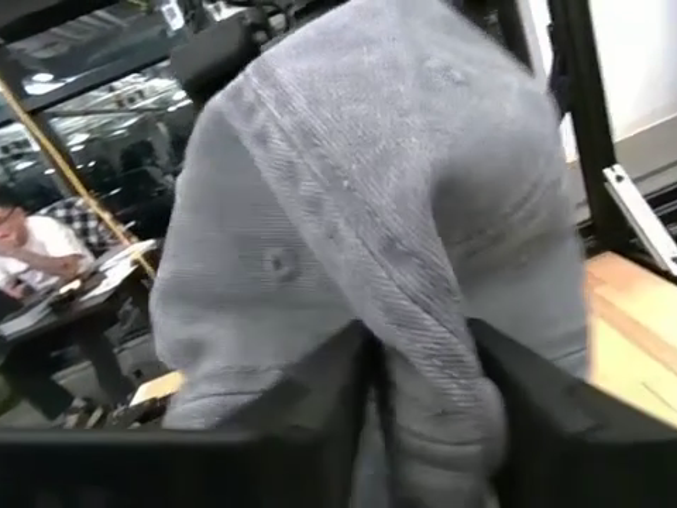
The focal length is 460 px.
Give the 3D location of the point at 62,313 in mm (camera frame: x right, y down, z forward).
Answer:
(-1038, 228, 1809)

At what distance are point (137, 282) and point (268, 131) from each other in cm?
214.4

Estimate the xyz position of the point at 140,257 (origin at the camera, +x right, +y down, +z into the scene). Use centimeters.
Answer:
(-91.1, 1.7, 219.4)

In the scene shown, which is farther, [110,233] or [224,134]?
[110,233]

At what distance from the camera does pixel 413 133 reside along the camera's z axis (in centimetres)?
10.3

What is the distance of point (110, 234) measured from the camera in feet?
8.958

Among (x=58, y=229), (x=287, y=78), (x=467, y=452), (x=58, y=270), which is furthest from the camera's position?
(x=58, y=229)

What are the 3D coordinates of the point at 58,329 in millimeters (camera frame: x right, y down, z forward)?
(-1069, 291, 1835)

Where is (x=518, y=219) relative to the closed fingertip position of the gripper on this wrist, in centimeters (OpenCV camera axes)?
(2.6, -2.9, 0.5)

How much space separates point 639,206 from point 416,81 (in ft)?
1.778

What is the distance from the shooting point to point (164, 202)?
10.765 ft

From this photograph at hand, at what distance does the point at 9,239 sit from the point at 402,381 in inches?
106.56

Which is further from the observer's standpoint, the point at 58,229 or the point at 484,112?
the point at 58,229

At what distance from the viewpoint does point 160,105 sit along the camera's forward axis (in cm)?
321.1

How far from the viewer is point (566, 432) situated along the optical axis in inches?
2.33

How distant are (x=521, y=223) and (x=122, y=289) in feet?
6.656

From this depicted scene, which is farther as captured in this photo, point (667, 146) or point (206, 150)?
point (667, 146)

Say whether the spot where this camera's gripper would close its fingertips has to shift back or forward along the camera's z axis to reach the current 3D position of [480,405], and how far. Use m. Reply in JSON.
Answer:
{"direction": "back", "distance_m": 0.024}

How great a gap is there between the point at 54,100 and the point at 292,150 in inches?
145.18

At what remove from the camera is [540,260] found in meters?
0.120

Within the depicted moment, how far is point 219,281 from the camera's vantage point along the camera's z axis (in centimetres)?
12.5

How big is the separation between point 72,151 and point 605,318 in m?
3.544

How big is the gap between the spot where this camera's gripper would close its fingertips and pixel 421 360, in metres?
0.022

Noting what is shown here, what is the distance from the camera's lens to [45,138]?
3168mm

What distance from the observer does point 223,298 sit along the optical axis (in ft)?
0.415

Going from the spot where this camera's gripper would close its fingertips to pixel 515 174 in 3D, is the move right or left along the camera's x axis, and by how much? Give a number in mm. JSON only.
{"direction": "right", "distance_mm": 24}

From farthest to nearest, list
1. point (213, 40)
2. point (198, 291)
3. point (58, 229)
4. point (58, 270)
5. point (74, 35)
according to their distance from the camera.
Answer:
point (74, 35)
point (58, 229)
point (58, 270)
point (213, 40)
point (198, 291)
